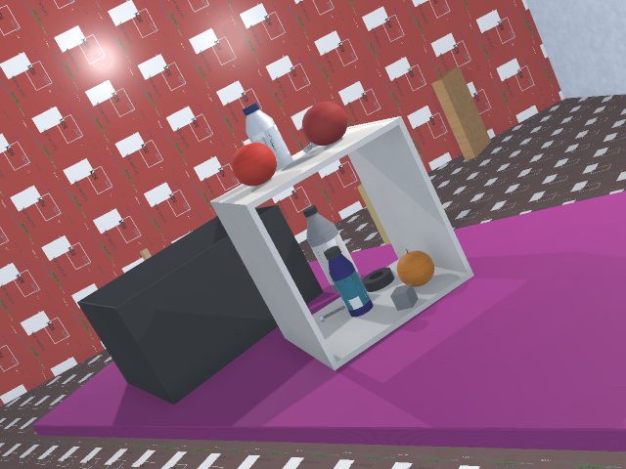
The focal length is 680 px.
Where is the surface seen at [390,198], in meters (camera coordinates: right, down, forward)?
(0.149, -0.068, 1.298)

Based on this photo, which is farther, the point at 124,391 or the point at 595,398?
the point at 124,391

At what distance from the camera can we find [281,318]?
1266mm

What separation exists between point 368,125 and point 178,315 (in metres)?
0.511

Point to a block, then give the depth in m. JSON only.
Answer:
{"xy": [404, 297], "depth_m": 1.161}

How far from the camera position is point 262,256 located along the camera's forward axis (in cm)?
112.3

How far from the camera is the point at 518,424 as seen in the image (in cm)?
76.1

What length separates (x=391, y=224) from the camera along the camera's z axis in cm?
135.8

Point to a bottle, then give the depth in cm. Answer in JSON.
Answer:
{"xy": [347, 282], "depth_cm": 122.1}

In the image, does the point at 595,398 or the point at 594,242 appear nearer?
the point at 595,398

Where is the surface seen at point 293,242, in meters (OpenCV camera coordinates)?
(-0.041, 0.018, 1.454)

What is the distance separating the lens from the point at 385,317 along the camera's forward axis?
1179mm

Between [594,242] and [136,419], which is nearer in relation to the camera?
[594,242]

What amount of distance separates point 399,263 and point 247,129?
365 millimetres

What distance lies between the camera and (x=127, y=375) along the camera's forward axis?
1501mm

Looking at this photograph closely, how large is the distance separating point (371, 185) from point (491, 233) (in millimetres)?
255

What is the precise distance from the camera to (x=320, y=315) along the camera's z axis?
133.8 cm

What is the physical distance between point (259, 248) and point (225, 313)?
297 millimetres

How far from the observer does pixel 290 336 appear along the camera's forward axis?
127.9 centimetres
